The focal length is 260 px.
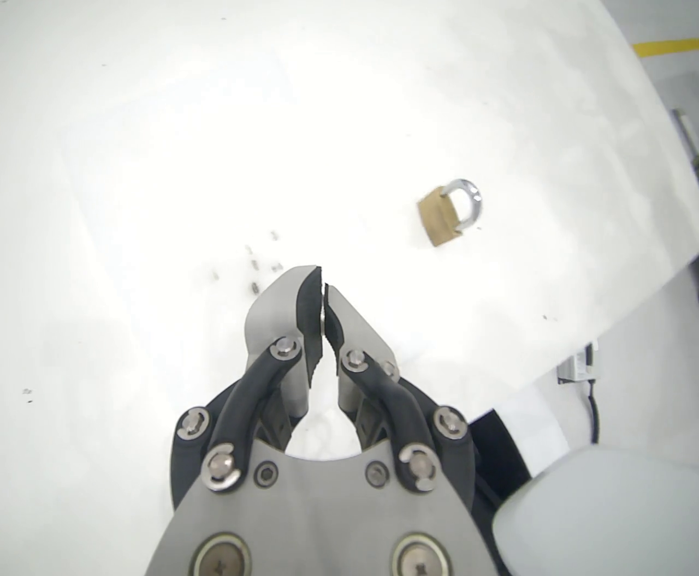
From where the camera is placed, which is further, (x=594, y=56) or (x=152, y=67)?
(x=594, y=56)

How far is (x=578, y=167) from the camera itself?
281 millimetres

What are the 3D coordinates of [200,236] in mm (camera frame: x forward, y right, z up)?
(210, -106, 45)

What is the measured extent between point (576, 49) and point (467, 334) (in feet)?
1.390

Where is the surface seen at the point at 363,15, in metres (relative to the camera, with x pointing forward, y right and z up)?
(0.255, 0.035, 0.291)

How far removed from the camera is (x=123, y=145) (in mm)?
207

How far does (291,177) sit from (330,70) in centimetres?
12.0

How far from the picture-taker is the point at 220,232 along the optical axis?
8.36 inches

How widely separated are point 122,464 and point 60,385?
0.077 metres

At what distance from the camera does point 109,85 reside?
20.9cm

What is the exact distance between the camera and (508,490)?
0.507 metres

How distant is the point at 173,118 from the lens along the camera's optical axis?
0.215 metres

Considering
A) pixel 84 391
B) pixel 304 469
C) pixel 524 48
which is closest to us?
pixel 304 469

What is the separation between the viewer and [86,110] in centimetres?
20.5

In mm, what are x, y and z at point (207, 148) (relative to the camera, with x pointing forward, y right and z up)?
(217, -105, 122)

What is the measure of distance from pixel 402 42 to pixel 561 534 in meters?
0.456

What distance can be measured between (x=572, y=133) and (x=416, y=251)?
26.0 centimetres

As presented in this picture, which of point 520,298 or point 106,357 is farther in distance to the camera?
point 520,298

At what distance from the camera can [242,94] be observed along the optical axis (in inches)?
8.91

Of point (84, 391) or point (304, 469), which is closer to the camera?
point (304, 469)

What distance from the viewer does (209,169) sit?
0.216m

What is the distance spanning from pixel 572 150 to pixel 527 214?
11.3 centimetres

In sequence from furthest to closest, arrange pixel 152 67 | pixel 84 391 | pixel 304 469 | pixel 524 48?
1. pixel 524 48
2. pixel 152 67
3. pixel 84 391
4. pixel 304 469
